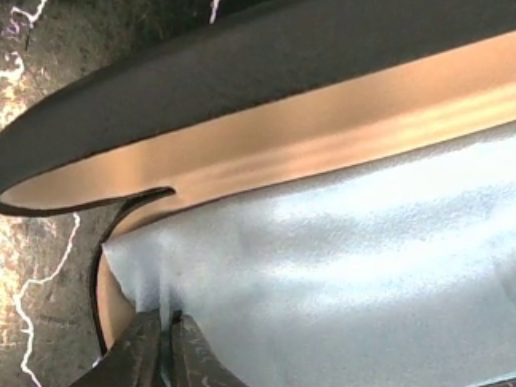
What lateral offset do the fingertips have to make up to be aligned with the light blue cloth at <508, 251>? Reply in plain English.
The sideways correction needed to align the end effector with the light blue cloth at <508, 251> is 80mm to the right.
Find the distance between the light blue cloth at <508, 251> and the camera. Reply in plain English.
The light blue cloth at <508, 251> appears at a camera distance of 144mm.
